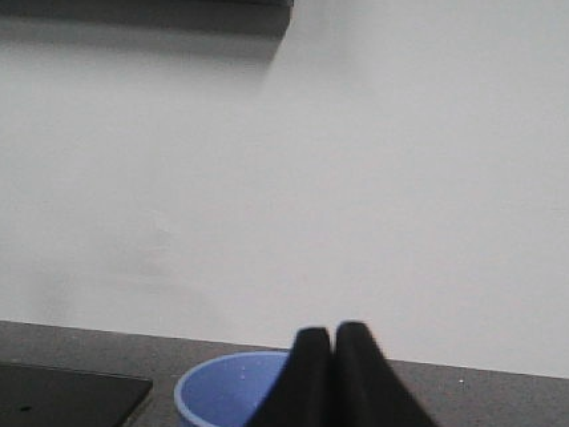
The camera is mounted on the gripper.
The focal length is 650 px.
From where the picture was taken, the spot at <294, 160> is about 0.592m away.
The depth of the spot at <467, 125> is 0.565m.
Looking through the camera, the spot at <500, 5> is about 0.540m away.
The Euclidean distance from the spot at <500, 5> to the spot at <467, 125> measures 0.104m.
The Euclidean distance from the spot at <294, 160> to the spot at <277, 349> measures 0.180m.
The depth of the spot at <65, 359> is 0.574m.
